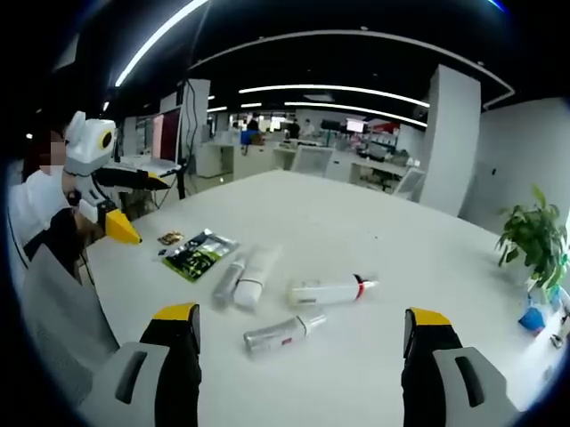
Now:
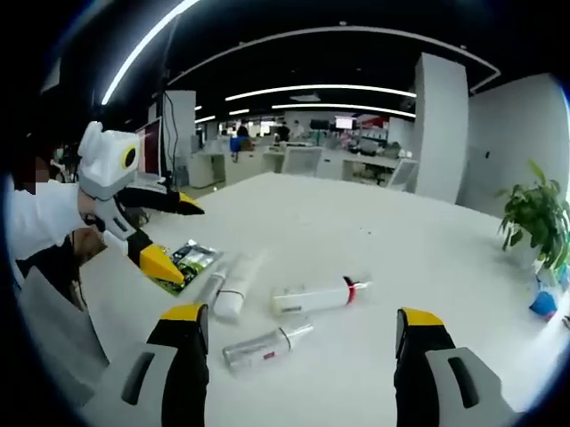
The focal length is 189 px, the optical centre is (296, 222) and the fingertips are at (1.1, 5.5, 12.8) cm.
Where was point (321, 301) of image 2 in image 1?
[333, 296]
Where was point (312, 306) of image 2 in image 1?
[325, 299]
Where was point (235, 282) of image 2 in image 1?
[254, 272]
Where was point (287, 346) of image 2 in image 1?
[303, 332]
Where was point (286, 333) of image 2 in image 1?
[303, 321]
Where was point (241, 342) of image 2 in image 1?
[260, 329]
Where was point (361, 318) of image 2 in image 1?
[368, 313]
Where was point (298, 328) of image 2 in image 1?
[313, 319]
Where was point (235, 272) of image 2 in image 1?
[253, 263]
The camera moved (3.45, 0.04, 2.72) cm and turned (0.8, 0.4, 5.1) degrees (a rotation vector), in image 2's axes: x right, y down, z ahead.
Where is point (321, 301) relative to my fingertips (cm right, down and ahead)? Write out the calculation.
Match in image 1: (333, 296)
Lens distortion: too large to triangulate
Depth by eye: about 26.4 cm
Right of the camera: about 3.7 cm
Down from the camera: about 12.0 cm
Offset = (right, down, depth) - fingertips = (3.7, 12.0, 26.4) - (1.1, 5.5, 12.8) = (2.6, 6.5, 13.6) cm
Between the fingers? no
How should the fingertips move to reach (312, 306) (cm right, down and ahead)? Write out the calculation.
Match in image 1: (325, 299)
Lens distortion: too large to triangulate
Depth by eye: about 26.3 cm
Right of the camera: about 2.4 cm
Down from the camera: about 12.7 cm
Offset = (right, down, depth) - fingertips = (2.4, 12.7, 26.3) - (1.1, 5.5, 12.8) = (1.3, 7.2, 13.5) cm
Between the fingers? no
